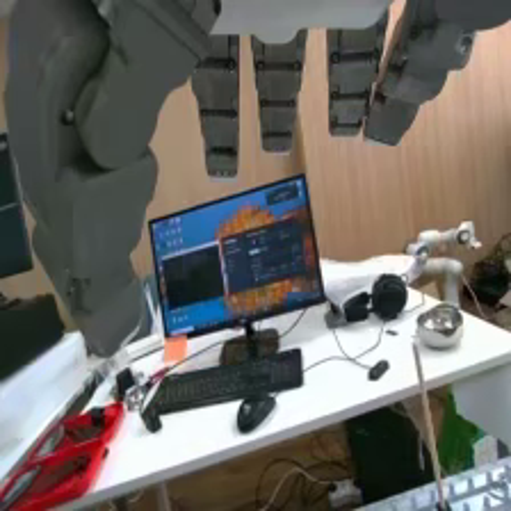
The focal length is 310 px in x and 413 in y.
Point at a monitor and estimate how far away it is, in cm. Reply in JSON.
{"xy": [247, 258], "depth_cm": 103.1}
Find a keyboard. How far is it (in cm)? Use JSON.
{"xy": [281, 370], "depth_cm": 85.6}
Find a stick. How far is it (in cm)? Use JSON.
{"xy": [430, 432], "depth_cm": 30.8}
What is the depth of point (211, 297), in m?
1.04
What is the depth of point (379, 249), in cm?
259.5
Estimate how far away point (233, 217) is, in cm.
103.8
